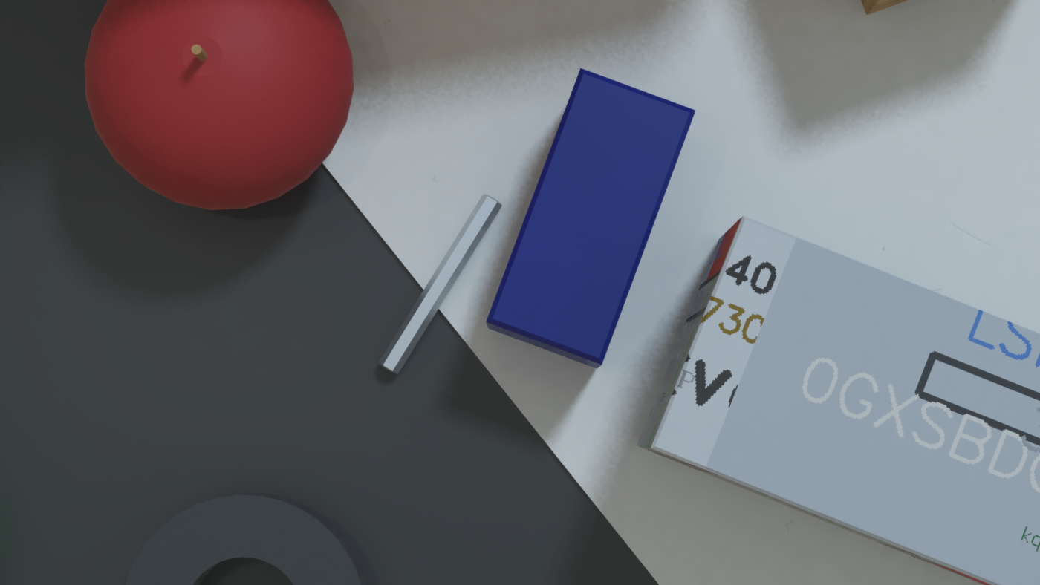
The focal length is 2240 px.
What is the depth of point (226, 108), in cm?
55.7
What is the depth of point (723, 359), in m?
0.55
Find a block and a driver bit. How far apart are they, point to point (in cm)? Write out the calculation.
Block: pixel (590, 218), depth ~ 57.7 cm
Driver bit: pixel (440, 283), depth ~ 61.2 cm
Gap across the image ~ 4.3 cm
Depth gap = 61.2 - 57.7 = 3.5 cm
Total distance = sqrt(gap across the image**2 + depth gap**2) = sqrt(4.3**2 + 3.5**2) = 5.5 cm
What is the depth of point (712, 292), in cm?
55.0
